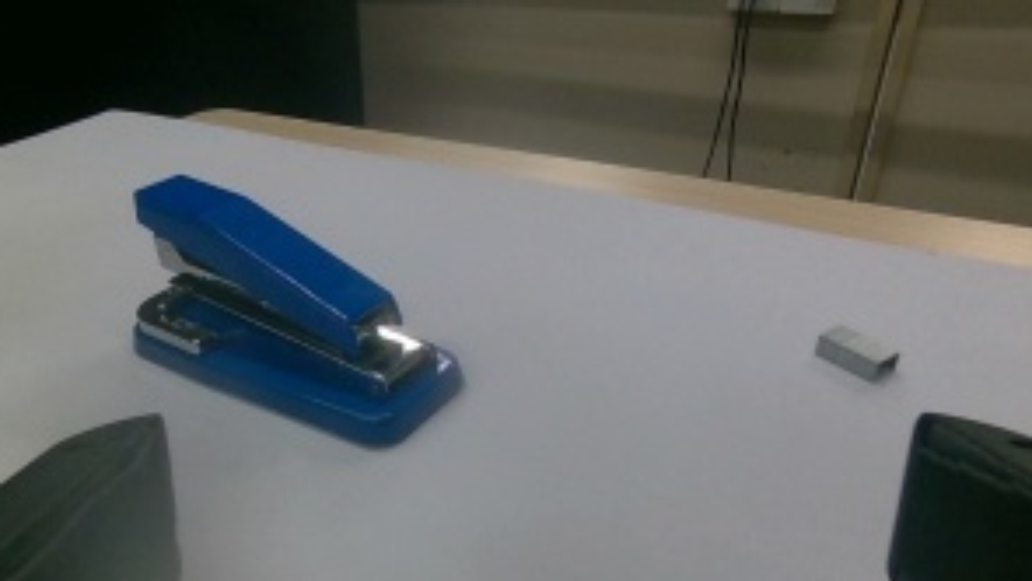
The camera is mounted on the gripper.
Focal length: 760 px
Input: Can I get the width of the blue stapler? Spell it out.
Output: Six centimetres.
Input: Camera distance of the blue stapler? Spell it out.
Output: Twenty-seven centimetres.
